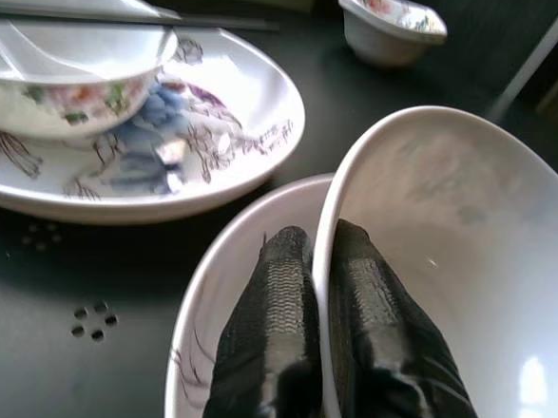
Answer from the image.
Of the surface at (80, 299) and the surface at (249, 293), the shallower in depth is the surface at (249, 293).
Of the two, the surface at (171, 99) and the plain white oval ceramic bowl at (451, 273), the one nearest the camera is the plain white oval ceramic bowl at (451, 273).
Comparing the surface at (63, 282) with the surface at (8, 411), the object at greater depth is the surface at (63, 282).
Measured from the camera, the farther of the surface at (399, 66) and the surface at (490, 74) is the surface at (490, 74).
